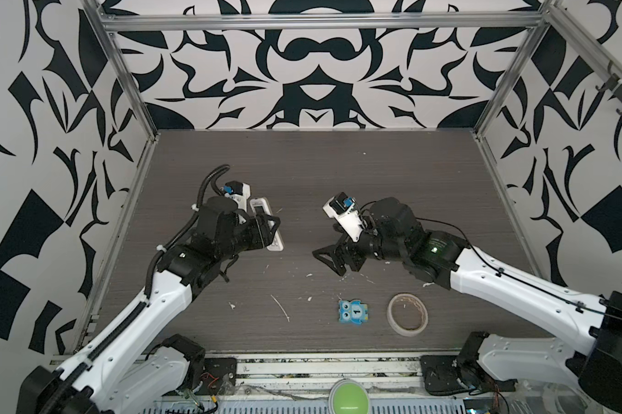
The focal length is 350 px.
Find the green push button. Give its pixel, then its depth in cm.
(352, 396), 71.5 cm
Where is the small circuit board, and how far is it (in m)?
(480, 411), 0.729 m
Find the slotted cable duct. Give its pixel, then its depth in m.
(446, 410), 0.719 m
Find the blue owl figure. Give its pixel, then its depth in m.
(356, 311), 0.829 m
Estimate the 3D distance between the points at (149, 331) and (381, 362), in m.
0.536
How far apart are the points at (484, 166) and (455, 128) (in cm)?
18.5
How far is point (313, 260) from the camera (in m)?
0.725
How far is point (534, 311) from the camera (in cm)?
46.7
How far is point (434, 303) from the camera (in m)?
0.838
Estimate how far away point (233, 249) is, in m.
0.657
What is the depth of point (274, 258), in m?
0.920
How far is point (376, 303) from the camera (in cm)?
84.6
